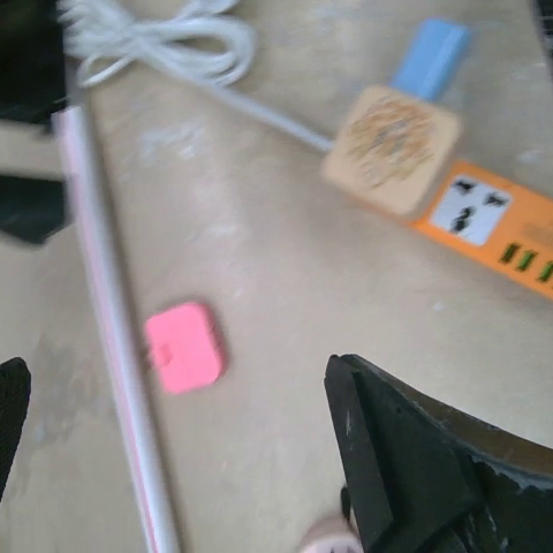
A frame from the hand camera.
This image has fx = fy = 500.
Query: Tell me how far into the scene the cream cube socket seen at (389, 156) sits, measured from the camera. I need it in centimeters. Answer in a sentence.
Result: Seen from the camera, the cream cube socket seen at (389, 156) lies at a depth of 25.5 cm.
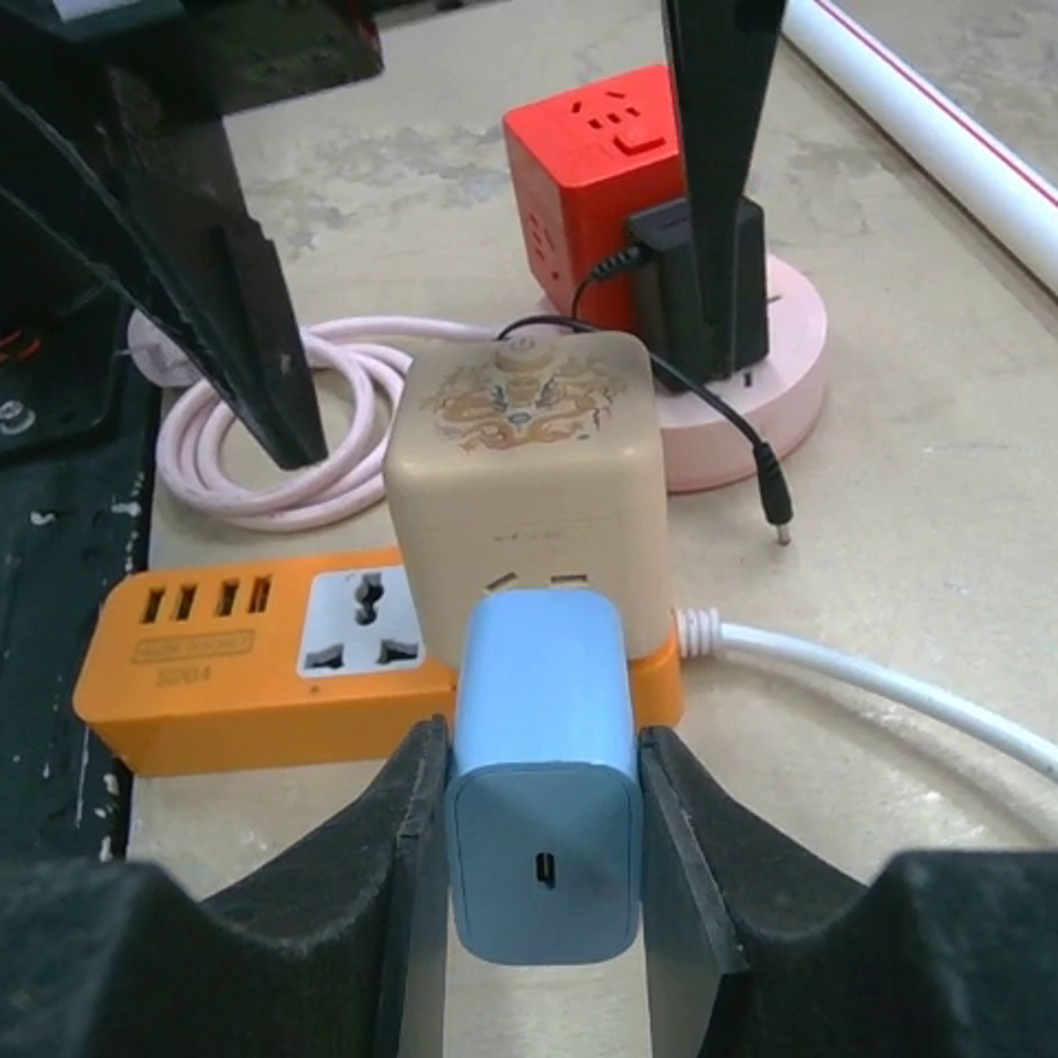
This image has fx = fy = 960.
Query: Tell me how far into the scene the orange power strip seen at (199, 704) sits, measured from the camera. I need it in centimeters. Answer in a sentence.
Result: Seen from the camera, the orange power strip seen at (199, 704) lies at a depth of 24.2 cm.
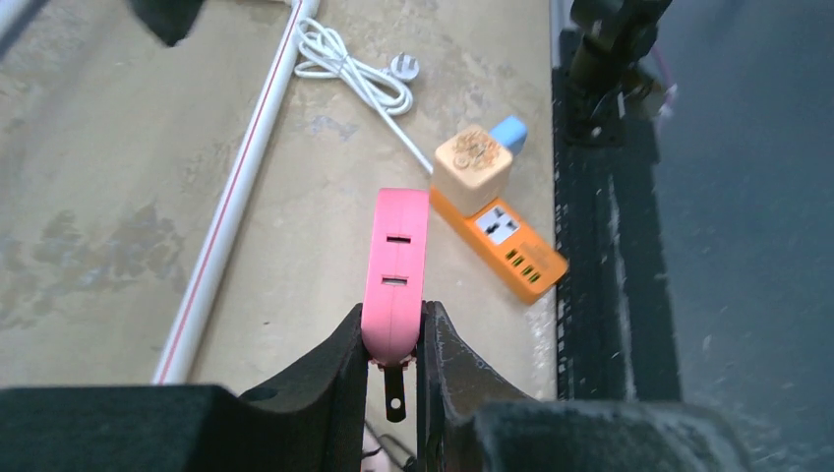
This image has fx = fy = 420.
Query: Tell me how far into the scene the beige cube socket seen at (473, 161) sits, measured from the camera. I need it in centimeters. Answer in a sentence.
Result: Seen from the camera, the beige cube socket seen at (473, 161) lies at a depth of 38.2 cm.
